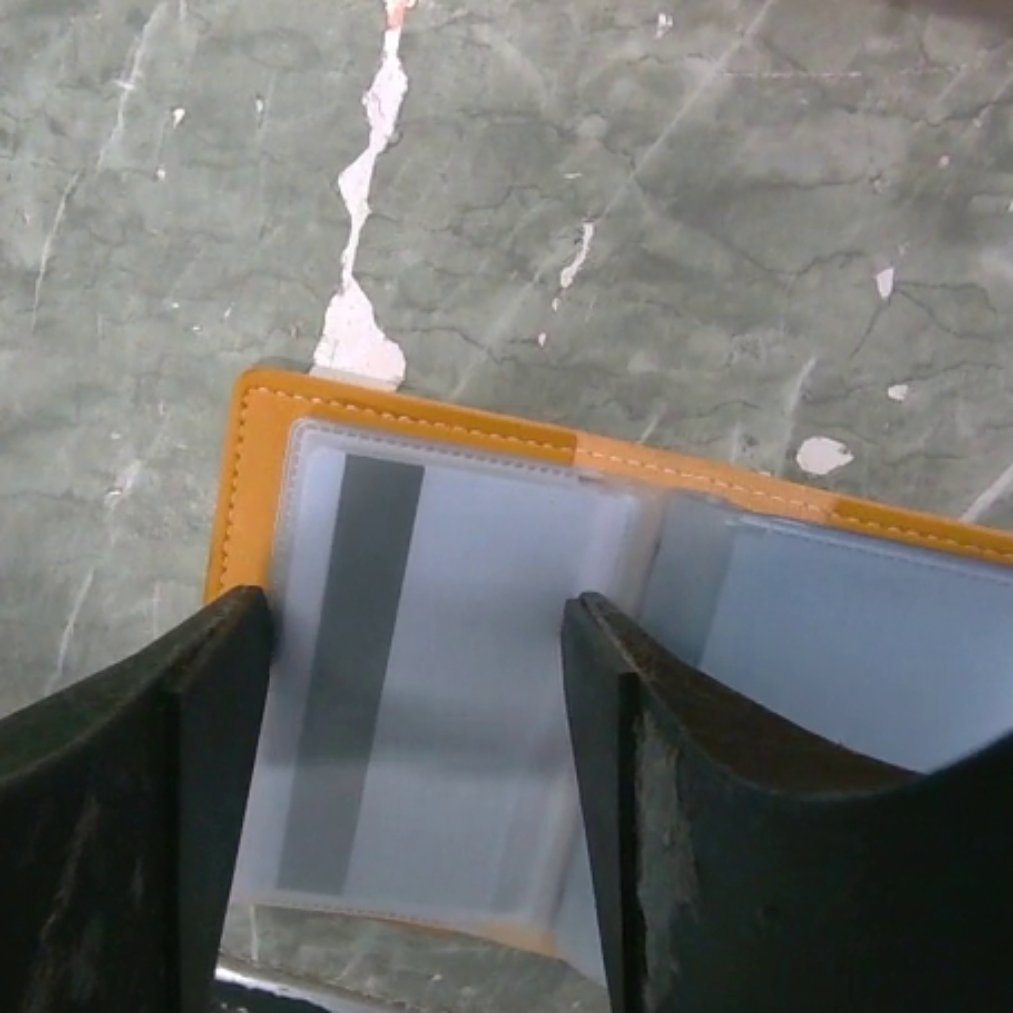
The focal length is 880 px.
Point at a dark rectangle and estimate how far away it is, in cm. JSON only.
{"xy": [361, 579], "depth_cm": 15.3}
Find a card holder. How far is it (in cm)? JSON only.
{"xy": [911, 655], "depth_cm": 14.7}
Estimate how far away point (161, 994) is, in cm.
9.3
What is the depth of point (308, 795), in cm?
16.6
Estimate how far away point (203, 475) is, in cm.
15.6
